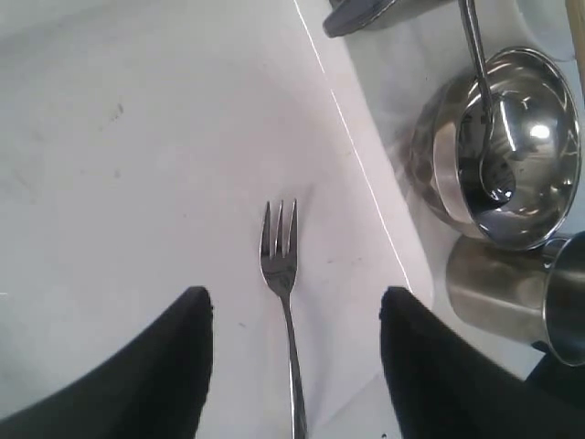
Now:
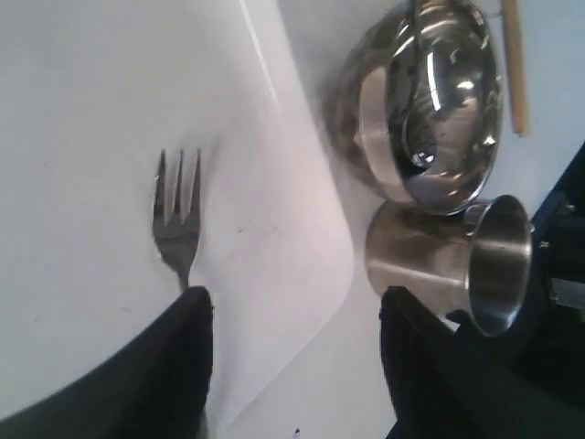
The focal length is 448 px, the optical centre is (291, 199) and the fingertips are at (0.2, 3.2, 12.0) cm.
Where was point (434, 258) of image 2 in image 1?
[516, 288]
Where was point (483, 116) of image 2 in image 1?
[560, 158]
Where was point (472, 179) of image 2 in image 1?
[548, 218]
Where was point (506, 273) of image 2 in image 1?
out of view
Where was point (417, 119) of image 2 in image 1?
[494, 159]
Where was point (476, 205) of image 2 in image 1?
[556, 239]
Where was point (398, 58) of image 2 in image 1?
[470, 111]
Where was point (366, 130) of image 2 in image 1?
[439, 176]
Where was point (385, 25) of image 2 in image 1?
[457, 83]
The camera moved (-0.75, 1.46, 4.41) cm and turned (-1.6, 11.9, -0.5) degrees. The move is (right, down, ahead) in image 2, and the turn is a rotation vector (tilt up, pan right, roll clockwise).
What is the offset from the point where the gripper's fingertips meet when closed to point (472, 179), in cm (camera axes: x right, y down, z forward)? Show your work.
Match in image 1: (548, 218)
Lens distortion: small
Without the rotation = (548, 218) rotated by (1.6, -11.9, 0.5) degrees = (436, 206)
Parallax in x = 436 - 472 = -36 px
Pixels from centre = 436 - 291 = 145 px
Depth = (focal length · move right - pixels from centre · move ahead) / parallax = (448 · (-0.75) - 145 · 4.41) / (-36) = (-336 - 639.45) / (-36) = -975.45 / (-36) = 27.1 cm
Right of the camera = (x - centre x) · depth / focal length = (472 - 291) · 27.1 / 448 = 10.9 cm
Down from the camera = (y - centre y) · depth / focal length = (179 - 199) · 27.1 / 448 = -1.2 cm
From the fingertips = (right, down, depth) - fingertips = (10.9, -1.2, 27.1) - (0.2, 3.2, 12.0) = (10.7, -4.4, 15.1) cm
Would closing now pinch that exact spot? no
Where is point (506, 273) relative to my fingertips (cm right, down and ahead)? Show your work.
Match in image 1: out of view, so can't triangulate
Depth by eye ≈ 29.8 cm
Right of the camera ≈ 14.2 cm
Down from the camera ≈ 4.8 cm
From the fingertips = (right, down, depth) - fingertips = (14.2, 4.8, 29.8) - (0.2, 3.2, 12.0) = (14.0, 1.6, 17.8) cm
Would closing now pinch that exact spot? no
